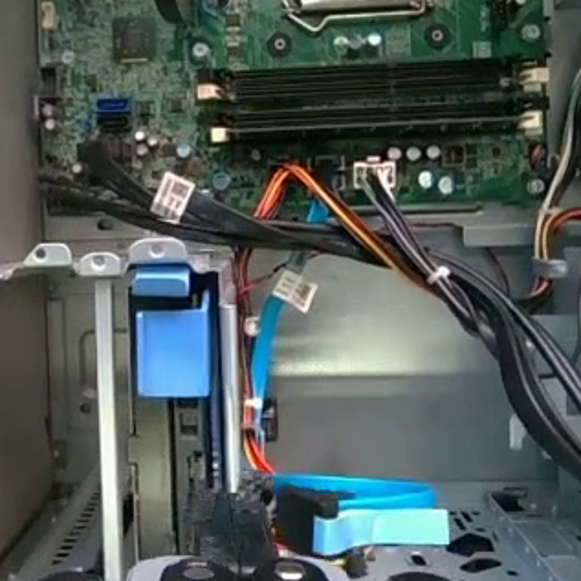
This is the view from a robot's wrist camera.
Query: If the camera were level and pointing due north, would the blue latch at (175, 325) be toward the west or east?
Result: west
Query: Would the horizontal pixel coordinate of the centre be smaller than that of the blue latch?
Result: no
